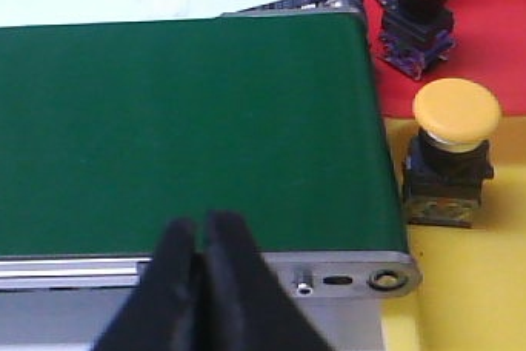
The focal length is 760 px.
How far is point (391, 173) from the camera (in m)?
0.332
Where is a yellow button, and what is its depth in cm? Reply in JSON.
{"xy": [457, 110], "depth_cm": 34.0}
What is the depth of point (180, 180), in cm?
33.5
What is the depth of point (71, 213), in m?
0.327
